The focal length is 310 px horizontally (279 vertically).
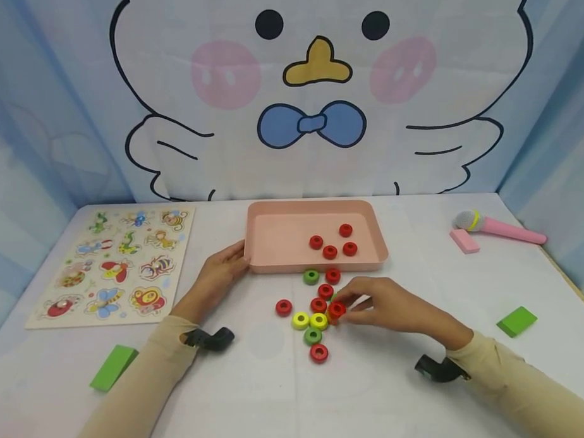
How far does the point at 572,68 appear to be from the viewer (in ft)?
1.75

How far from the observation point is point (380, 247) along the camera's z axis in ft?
2.04

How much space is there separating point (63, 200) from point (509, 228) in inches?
36.75

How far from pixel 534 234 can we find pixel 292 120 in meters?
0.56

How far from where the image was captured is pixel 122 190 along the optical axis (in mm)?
690

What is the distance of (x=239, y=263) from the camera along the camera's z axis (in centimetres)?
53.0

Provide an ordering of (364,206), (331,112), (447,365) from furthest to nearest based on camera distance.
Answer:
(364,206)
(331,112)
(447,365)

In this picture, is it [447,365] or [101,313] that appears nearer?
[447,365]

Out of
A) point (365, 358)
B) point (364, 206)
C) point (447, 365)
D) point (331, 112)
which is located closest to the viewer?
point (447, 365)

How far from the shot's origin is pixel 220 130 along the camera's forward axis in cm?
58.4

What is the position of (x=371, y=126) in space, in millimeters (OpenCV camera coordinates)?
(158, -203, 608)

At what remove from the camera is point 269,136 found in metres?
0.61

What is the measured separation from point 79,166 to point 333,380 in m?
0.66

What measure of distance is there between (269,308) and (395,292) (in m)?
0.21

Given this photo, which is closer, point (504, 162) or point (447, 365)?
point (447, 365)

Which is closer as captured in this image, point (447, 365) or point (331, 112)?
point (447, 365)

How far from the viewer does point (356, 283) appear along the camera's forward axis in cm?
45.8

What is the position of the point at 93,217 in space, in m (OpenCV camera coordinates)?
(-0.429, -0.003, 0.664)

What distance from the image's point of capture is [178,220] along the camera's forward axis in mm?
670

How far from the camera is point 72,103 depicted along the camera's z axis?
0.53m

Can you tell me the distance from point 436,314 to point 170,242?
498 millimetres

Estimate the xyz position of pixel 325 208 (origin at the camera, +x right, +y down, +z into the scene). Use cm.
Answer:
(7.2, -2.4, 66.2)

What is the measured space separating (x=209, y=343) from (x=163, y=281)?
168 millimetres
